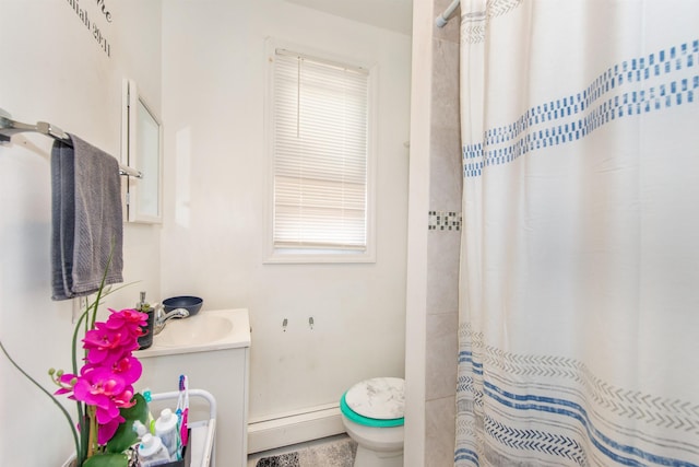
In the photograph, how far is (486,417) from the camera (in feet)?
2.48

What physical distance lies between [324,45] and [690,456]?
7.49 ft

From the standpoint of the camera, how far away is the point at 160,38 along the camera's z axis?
1552mm

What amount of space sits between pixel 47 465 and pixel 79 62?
103 centimetres

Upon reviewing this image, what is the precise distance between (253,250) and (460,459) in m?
1.43

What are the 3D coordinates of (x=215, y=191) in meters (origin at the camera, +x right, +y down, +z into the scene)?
(-0.81, -0.25, 1.68)

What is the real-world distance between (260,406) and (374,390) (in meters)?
0.80

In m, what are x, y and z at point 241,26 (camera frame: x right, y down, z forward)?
(-0.66, -1.28, 1.71)

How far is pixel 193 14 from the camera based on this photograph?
1.63 m

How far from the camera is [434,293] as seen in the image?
1.00m

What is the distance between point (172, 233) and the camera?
5.28 ft

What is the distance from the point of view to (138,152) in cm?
123

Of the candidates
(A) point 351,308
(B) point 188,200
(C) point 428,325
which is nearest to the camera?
(C) point 428,325

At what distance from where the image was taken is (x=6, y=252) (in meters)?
0.54

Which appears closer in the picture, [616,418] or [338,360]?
[616,418]

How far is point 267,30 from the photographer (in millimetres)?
1755

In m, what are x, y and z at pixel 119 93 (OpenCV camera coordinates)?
(-0.88, -0.53, 1.05)

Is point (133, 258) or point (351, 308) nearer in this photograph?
point (133, 258)

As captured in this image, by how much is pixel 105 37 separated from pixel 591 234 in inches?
60.5

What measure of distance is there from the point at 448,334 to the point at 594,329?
51 centimetres

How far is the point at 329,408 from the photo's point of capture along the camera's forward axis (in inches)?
73.2

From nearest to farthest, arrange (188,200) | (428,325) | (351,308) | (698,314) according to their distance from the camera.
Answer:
1. (698,314)
2. (428,325)
3. (188,200)
4. (351,308)
